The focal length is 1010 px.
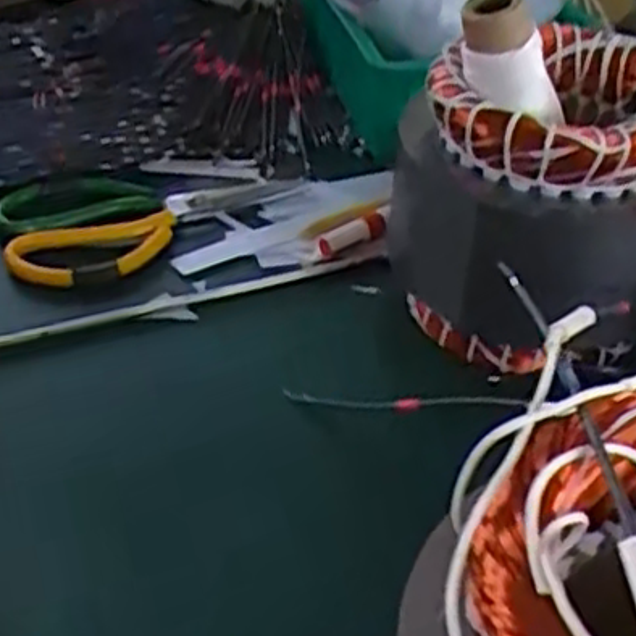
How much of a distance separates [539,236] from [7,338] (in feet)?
0.904

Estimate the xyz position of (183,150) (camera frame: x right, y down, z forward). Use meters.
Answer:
(-0.091, -0.113, 0.683)

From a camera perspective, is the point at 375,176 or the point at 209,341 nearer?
the point at 209,341

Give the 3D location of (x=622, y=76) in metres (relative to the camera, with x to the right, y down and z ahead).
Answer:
(0.155, -0.123, 0.519)

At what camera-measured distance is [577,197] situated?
1.508ft

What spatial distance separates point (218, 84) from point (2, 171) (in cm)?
17.8

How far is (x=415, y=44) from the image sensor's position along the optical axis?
67.5 centimetres

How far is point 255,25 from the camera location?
79.6 centimetres

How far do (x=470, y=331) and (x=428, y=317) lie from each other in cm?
2.6

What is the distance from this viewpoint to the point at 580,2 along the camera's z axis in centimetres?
76.1

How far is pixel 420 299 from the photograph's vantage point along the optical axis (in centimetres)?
53.5

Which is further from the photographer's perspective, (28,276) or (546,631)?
(28,276)

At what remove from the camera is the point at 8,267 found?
57.5cm

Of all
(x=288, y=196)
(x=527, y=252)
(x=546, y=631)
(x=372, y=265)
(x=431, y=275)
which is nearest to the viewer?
(x=546, y=631)

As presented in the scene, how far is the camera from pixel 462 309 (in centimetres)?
51.1

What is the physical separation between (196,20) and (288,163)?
0.200 meters

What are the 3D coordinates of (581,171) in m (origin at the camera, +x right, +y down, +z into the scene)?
(0.116, -0.064, 0.445)

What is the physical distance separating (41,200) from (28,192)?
11 mm

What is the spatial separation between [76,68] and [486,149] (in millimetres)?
373

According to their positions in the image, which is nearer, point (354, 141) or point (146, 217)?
point (146, 217)

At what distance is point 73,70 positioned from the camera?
0.718 m

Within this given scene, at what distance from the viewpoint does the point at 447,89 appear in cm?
47.7

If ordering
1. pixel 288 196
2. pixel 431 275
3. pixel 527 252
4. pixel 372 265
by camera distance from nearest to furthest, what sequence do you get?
pixel 527 252 < pixel 431 275 < pixel 372 265 < pixel 288 196
